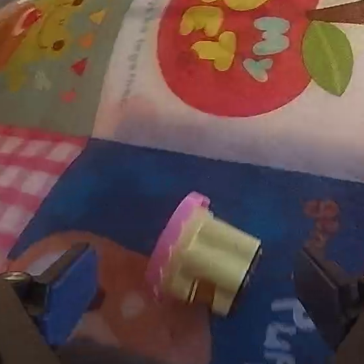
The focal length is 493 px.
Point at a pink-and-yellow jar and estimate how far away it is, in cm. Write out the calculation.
Location: (204, 263)
Endpoints: (160, 234), (245, 280)
Span in pixels = sqrt((245 - 160)^2 + (280 - 234)^2) = 97 px
Physical span ≈ 4.3 cm
Distance = focal length * physical span / span in pixels = 493 * 4.3 / 97 = 21.9 cm
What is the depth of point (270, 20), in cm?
30.5
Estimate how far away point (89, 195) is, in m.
0.298
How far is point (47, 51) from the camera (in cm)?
38.2
